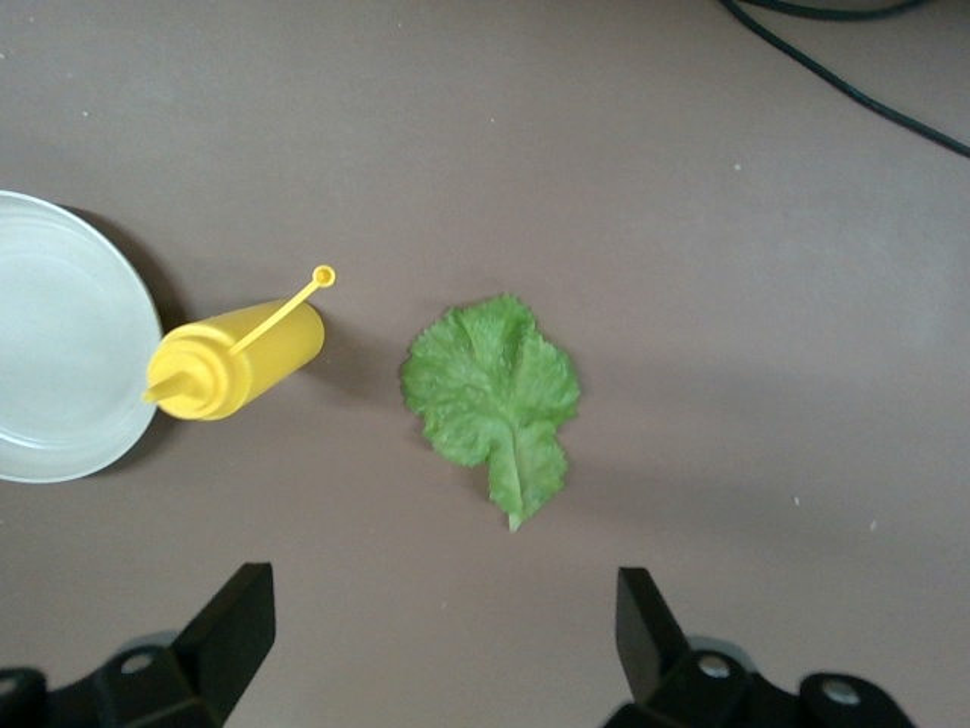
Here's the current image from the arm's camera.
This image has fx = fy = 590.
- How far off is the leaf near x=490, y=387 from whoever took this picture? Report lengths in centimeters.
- Roughly 40.2 cm
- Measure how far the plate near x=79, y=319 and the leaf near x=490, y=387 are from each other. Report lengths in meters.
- Roughly 0.291 m
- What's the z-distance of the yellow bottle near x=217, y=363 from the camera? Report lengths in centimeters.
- Roughly 26.6 cm
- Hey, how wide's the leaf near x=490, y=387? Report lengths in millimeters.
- Roughly 144 mm
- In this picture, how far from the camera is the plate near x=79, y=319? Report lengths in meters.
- Roughly 0.407 m
